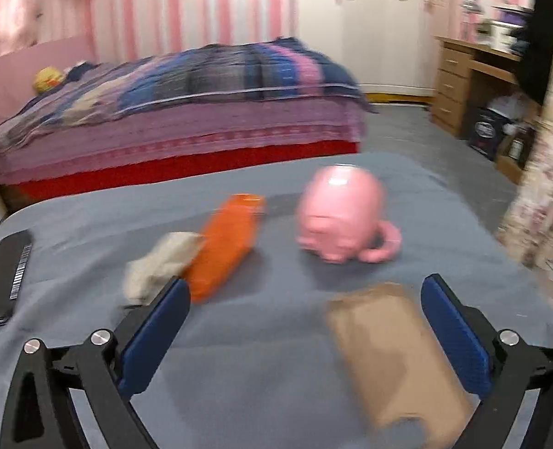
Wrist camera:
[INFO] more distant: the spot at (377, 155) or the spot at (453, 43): spot at (453, 43)
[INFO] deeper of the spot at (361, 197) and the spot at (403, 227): spot at (403, 227)
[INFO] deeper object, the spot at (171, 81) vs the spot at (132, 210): spot at (171, 81)
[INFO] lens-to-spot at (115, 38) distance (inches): 86.9
